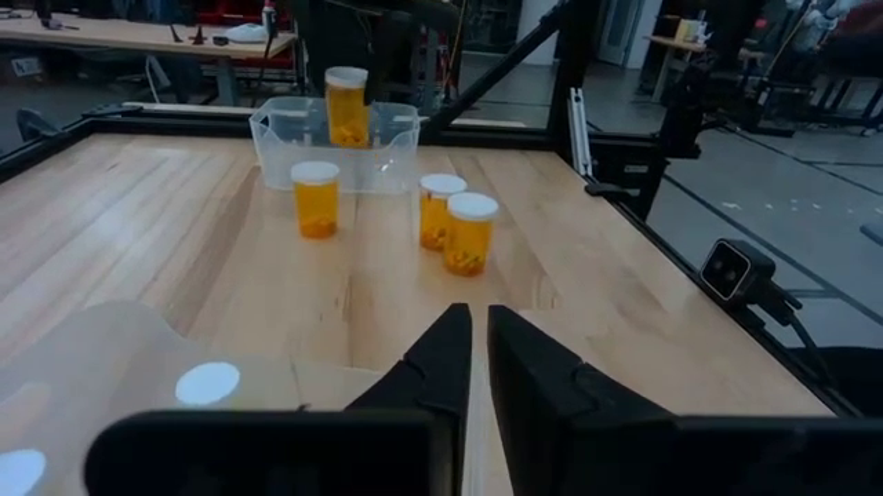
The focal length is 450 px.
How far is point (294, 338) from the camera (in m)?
0.33
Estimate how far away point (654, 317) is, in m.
0.39
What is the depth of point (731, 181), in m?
2.87
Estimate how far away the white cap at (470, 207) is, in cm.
40.3
